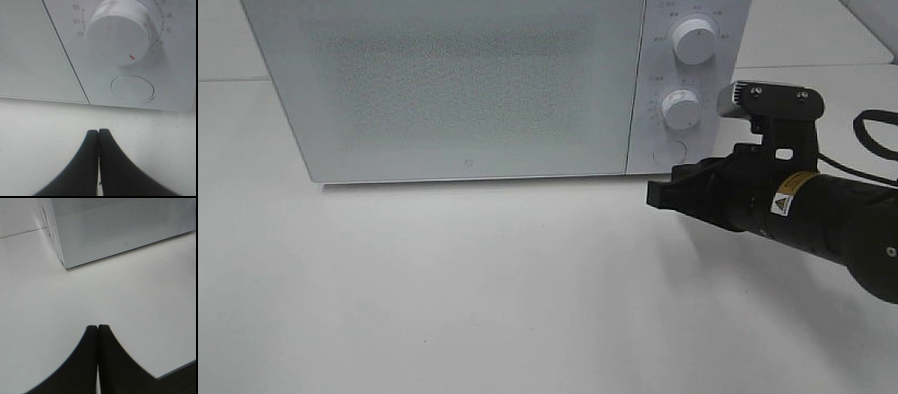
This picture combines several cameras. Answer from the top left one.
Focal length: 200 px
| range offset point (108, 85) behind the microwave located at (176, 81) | 2cm |
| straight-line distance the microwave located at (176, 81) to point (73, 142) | 11cm |
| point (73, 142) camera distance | 19cm |
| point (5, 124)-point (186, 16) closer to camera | point (186, 16) |
